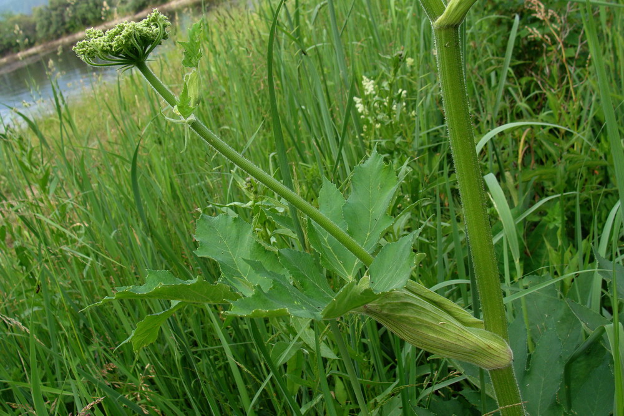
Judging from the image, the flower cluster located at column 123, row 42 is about 0.069 metres long.
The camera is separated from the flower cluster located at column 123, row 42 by 0.533 metres.
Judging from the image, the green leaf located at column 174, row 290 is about 0.104 metres long.
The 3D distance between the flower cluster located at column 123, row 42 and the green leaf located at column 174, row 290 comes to 0.173 metres.
